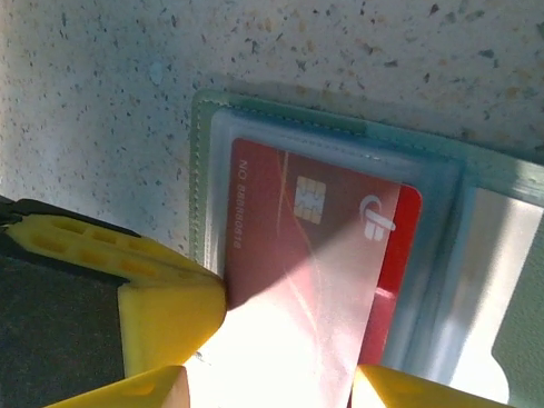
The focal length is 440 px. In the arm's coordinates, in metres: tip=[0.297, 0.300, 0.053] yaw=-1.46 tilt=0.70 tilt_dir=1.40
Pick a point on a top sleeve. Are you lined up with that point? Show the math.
Top sleeve: pixel (296, 244)
Going straight down, the gripper lands at: (341, 331)
Gap right in the picture ≈ -0.014 m
Gap up in the picture ≈ 0.023 m
Picture right, in the arm's axes = (cos(yaw), sin(yaw)) = (cos(-1.46), sin(-1.46)) = (0.111, -0.994)
Picture up, in the arm's axes = (-sin(yaw), cos(yaw)) = (0.994, 0.111)
Move = gap right × picture right + gap up × picture up = -0.014 × (0.111, -0.994) + 0.023 × (0.994, 0.111) = (0.021, 0.016) m
Target = tip + move = (0.297, 0.300) + (0.021, 0.016) = (0.318, 0.316) m
Distance to move = √(0.021² + 0.016²) = 0.026 m
Lined up (within 0.02 m)? 0.026 ≥ 0.02, so no
